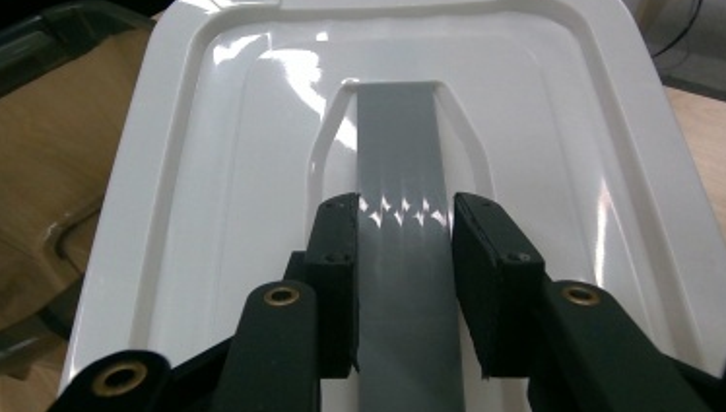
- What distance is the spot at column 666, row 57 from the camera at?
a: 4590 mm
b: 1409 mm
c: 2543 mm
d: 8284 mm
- b
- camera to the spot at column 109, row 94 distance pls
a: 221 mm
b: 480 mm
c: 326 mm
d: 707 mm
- c
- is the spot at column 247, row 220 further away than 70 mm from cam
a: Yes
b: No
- a
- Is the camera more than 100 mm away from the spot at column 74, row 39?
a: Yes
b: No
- a
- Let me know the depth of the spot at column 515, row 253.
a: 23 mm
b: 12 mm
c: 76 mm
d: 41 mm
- c
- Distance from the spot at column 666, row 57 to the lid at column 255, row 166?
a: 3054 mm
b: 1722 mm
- b
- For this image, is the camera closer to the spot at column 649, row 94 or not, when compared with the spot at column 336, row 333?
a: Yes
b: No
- b
